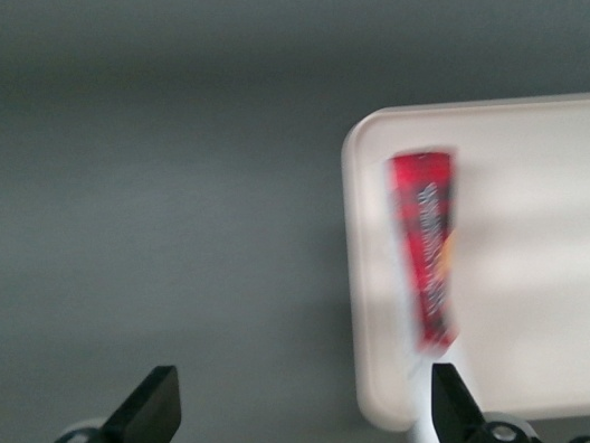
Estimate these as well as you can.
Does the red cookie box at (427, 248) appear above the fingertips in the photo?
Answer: yes
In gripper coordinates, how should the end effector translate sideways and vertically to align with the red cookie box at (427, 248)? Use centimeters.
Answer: 7.2 centimeters to the right; 2.1 centimeters up
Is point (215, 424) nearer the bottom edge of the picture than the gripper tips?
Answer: yes
